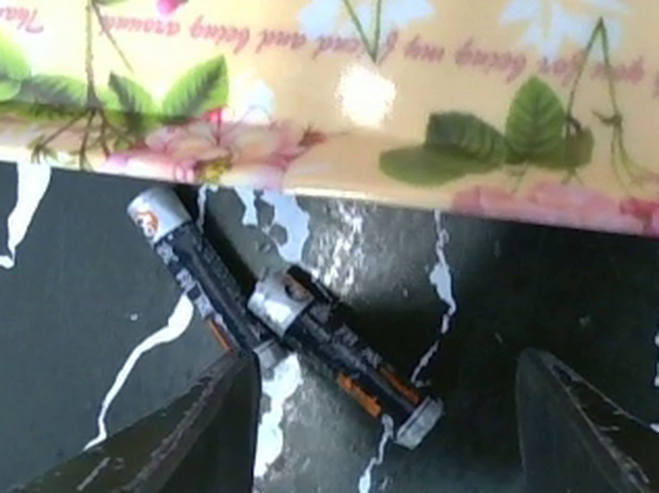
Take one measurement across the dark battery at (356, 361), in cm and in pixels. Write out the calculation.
True size ≈ 4.2 cm
Edges: (265, 279), (428, 427)
Size in the image = √((428 - 265)² + (427 - 279)²) = 220 px
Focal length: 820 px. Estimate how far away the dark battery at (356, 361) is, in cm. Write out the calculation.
Distance = focal length · true size / size in the image = 820 · 4.2 / 220 = 15.7 cm
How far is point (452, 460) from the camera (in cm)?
15.9
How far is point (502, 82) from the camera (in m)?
0.143
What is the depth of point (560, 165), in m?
0.140
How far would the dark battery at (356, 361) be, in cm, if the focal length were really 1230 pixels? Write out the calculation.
Distance = focal length · true size / size in the image = 1230 · 4.2 / 220 = 23.5 cm
